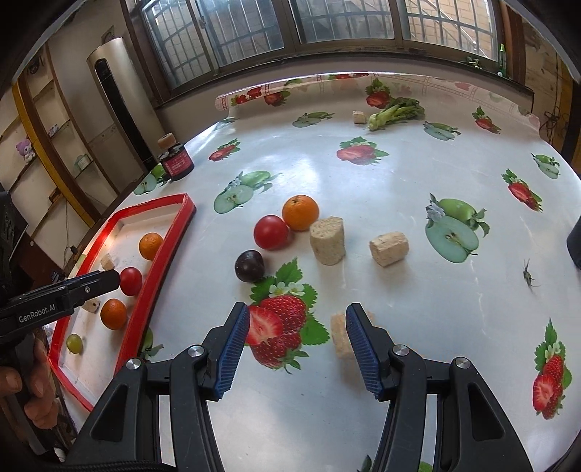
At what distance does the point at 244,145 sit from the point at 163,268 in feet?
0.957

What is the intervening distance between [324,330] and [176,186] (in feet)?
1.215

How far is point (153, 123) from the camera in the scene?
1401 millimetres

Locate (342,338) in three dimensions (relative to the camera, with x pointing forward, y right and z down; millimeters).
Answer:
(138, 30, 58)

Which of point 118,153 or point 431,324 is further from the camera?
point 118,153

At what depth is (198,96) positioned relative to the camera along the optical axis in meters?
1.310

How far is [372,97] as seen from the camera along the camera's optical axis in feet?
1.337

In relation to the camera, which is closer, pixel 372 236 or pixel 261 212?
pixel 372 236

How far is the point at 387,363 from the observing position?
6.9 centimetres

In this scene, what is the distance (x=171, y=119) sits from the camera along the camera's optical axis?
5.080ft

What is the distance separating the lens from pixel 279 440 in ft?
0.363

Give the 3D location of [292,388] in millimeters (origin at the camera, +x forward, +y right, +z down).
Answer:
(134, -3, 96)

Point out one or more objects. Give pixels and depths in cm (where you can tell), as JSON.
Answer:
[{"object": "loose tomato", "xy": [271, 232], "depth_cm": 19.8}, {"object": "small green grape", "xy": [74, 342]}, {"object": "loose orange", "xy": [301, 212], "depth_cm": 20.2}]

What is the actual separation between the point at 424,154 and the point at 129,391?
0.376 meters

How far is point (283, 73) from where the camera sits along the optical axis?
1027mm

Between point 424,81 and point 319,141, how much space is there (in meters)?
0.316

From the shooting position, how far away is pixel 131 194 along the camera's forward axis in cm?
36.7

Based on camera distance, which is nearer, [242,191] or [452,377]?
[452,377]
